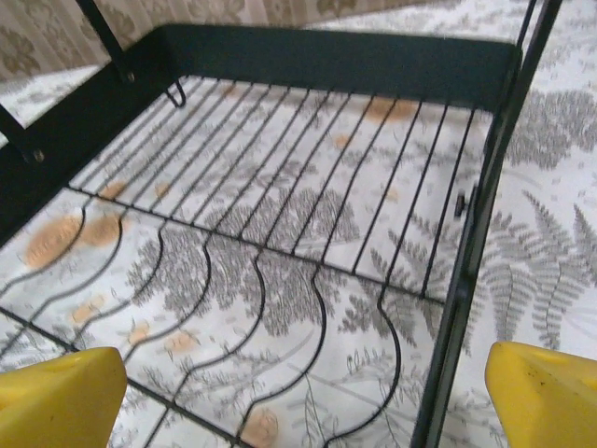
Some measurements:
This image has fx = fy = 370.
How far off is the point at (512,372) from whoever took this picture? Tell me briefly.

The depth of the point at (512,372) is 8.4 cm.

Which object, the point at (493,305) or the point at (20,48), has more distance to the camera? Answer in a sentence.

Of the point at (493,305) and the point at (20,48), the more distant from the viewpoint is the point at (20,48).

Distance from the point at (341,74) to the point at (278,371)? Answer in a sentence.

The straight-line distance between the point at (278,371) and the point at (341,74) is 21.4 cm.

Where along the depth axis is the point at (278,371), counting from the camera? Answer in a sentence.

The point at (278,371) appears at a camera distance of 18.9 cm.

